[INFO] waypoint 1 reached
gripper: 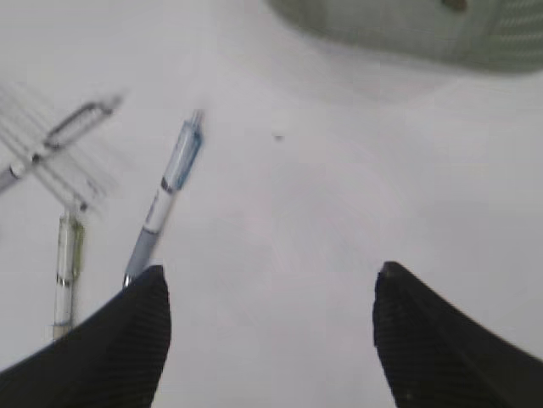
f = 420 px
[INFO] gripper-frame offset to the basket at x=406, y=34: 0.09 m right, 0.05 m up, 0.18 m forward
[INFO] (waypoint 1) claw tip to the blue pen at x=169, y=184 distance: 0.18 m
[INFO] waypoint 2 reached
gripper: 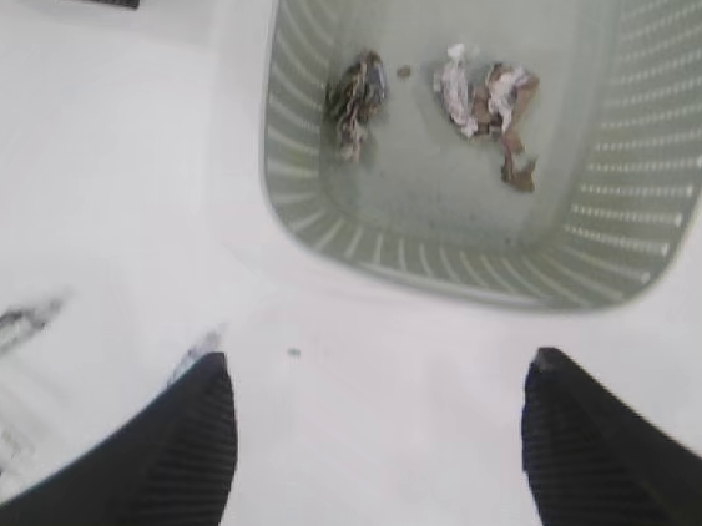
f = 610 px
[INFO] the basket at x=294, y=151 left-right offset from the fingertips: 0.03 m left
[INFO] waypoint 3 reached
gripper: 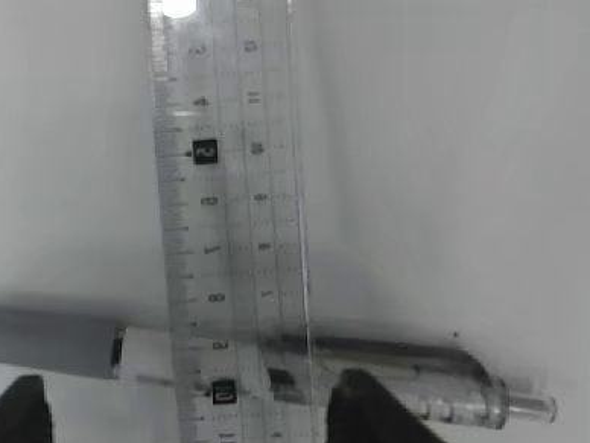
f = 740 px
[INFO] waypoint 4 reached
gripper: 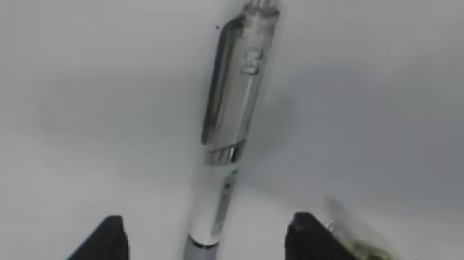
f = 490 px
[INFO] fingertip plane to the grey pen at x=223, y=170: 0.04 m
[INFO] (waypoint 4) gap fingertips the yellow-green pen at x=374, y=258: 0.08 m
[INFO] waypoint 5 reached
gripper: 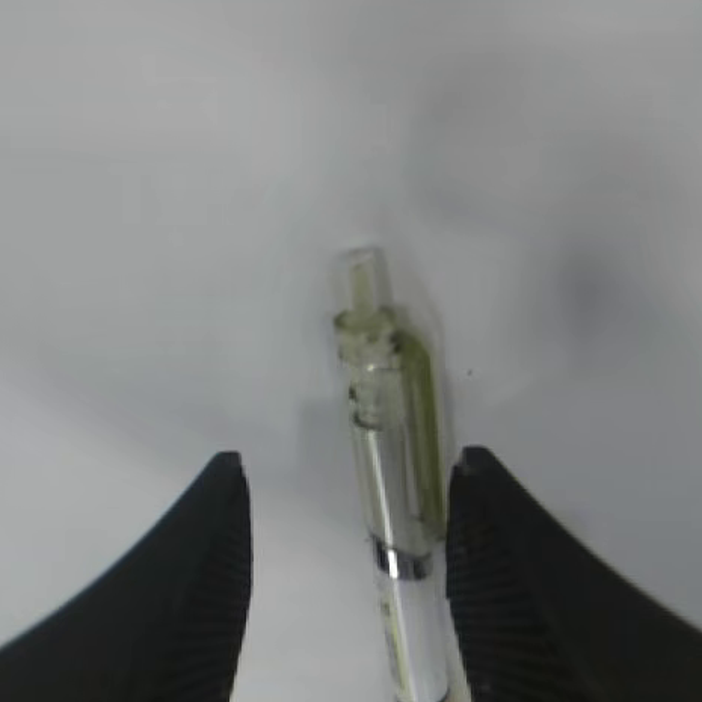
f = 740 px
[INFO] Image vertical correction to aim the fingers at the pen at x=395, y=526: down
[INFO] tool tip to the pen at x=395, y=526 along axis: 0.01 m
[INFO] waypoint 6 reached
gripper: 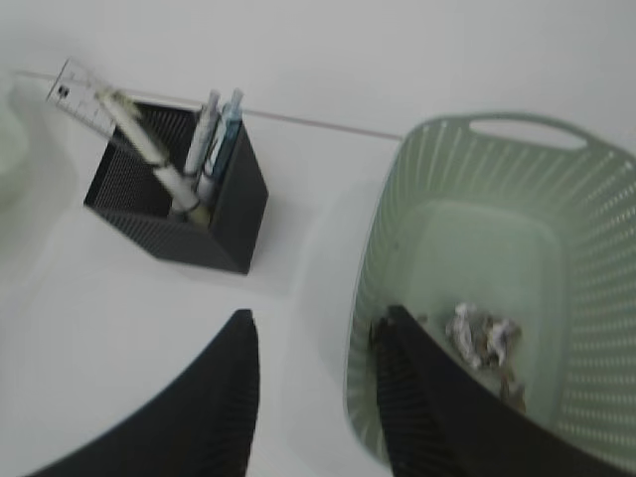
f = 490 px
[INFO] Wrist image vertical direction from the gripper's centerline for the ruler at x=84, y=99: up
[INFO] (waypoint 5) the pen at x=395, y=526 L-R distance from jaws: 0.01 m right
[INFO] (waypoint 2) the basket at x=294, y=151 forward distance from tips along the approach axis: 0.14 m
